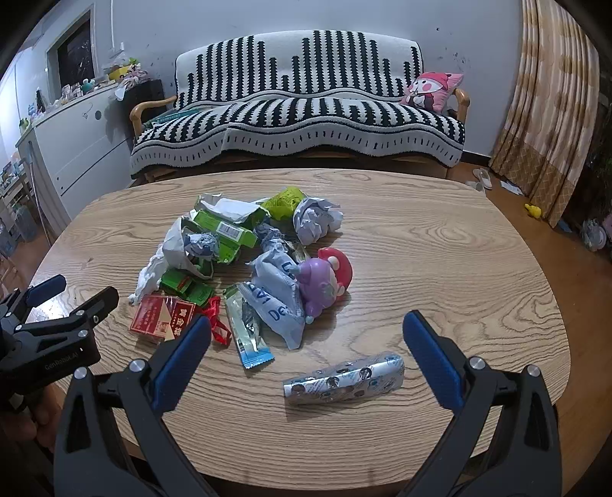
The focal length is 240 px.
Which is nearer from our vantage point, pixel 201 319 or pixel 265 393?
pixel 201 319

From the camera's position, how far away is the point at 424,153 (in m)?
0.885

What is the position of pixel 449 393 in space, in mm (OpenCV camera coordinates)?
(51, 51, 61)

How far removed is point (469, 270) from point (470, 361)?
288mm

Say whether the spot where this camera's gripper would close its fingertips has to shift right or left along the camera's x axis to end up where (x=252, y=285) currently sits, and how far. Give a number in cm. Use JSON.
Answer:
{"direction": "left", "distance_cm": 5.5}

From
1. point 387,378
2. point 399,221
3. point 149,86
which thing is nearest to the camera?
point 387,378

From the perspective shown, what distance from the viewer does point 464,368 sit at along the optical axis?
63 mm

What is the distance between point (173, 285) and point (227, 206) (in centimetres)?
12.9

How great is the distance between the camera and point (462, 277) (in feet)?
0.920

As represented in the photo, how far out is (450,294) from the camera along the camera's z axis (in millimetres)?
263

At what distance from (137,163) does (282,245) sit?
1126mm

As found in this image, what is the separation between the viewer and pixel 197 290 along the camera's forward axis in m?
0.263

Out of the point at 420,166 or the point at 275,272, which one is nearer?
the point at 275,272

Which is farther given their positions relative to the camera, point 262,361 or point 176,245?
point 176,245

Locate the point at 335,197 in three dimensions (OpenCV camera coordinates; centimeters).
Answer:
(5.2, -9.8, 41.9)

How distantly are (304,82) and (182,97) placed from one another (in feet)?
2.612

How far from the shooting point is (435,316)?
244 millimetres

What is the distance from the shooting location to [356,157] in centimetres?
92.4

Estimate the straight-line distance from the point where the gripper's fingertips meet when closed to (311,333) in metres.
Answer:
0.122

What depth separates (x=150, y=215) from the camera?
0.412 meters

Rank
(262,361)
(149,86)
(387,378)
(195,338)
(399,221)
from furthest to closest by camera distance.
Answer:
(149,86) → (399,221) → (262,361) → (387,378) → (195,338)

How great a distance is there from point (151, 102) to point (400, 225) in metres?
1.394

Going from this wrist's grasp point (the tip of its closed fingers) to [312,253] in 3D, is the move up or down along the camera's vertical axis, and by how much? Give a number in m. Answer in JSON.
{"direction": "up", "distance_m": 0.033}

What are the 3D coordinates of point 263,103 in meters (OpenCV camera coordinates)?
(-0.210, -0.712, 0.957)

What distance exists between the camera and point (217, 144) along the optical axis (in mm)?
877

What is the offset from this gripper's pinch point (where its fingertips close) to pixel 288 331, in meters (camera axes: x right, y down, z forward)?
(-0.019, 0.044, 0.094)

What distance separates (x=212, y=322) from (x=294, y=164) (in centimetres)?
84.7
